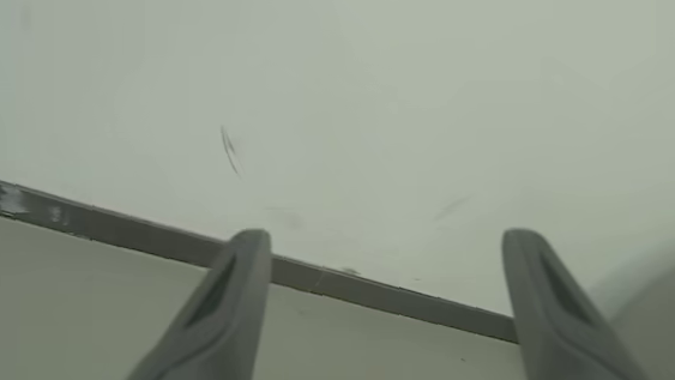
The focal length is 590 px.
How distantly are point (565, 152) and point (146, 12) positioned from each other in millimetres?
438

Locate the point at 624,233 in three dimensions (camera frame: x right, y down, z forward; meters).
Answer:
(0.353, 0.054, 0.696)

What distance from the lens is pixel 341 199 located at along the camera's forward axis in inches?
26.26

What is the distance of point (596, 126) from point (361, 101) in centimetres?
24.9

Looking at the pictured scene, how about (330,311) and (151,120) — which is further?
(330,311)

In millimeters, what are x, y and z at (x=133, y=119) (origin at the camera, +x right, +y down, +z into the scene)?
(-199, -71, 597)

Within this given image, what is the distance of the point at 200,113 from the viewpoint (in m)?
0.591

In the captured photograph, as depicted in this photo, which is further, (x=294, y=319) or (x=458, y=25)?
(x=294, y=319)

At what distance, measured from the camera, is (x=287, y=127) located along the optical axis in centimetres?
60.2

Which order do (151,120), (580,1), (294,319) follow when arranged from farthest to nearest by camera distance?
(294,319), (151,120), (580,1)

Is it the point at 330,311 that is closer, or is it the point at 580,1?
the point at 580,1

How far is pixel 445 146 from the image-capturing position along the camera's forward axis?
24.24 inches

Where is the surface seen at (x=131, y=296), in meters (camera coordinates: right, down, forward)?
(-0.214, 0.111, 0.644)

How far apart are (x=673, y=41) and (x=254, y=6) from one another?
393 mm

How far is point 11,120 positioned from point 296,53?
289mm

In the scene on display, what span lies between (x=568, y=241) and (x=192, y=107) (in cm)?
46.7

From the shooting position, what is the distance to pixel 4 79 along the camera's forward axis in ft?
1.857

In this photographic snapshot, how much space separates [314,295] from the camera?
0.735 metres

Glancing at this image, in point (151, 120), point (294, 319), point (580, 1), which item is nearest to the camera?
point (580, 1)

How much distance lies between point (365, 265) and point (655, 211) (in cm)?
35.9

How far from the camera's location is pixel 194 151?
0.624 meters

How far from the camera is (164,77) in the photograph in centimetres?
56.5

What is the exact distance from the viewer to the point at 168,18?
1.721 feet
